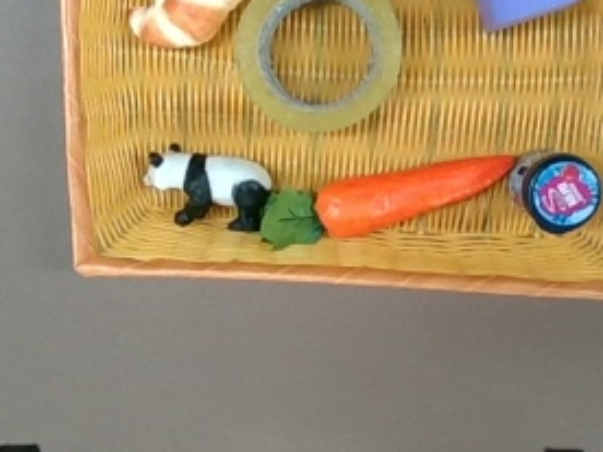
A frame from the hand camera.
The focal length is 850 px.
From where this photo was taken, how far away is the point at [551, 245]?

0.59 m

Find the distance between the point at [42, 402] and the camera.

0.66 m

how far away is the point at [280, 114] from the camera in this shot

0.59 m

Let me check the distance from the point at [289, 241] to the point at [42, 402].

0.24 m

